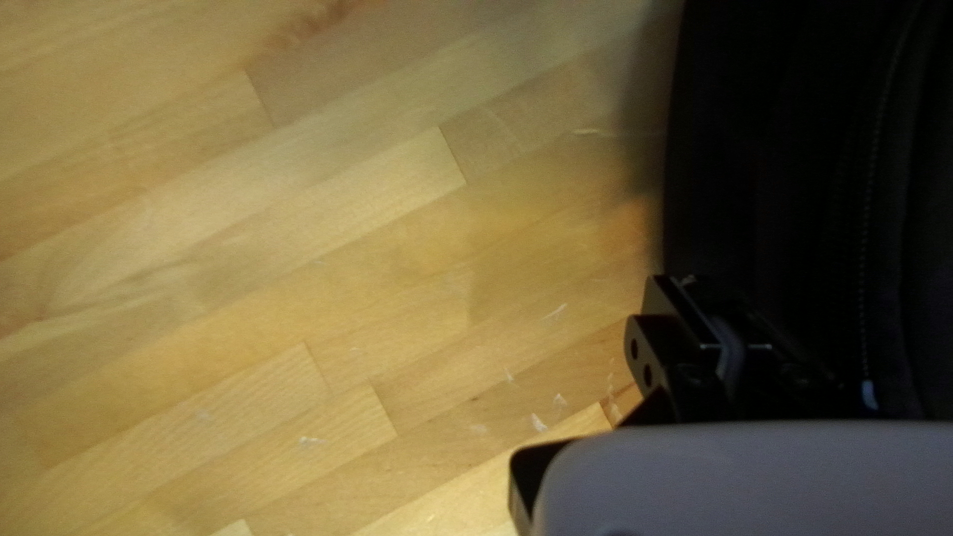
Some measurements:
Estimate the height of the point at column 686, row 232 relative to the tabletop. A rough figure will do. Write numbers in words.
two centimetres
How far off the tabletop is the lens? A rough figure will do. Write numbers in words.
twenty-three centimetres
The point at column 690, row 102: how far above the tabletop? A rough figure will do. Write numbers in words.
two centimetres
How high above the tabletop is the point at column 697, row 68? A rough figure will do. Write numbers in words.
two centimetres
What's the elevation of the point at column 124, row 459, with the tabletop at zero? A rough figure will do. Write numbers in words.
zero centimetres
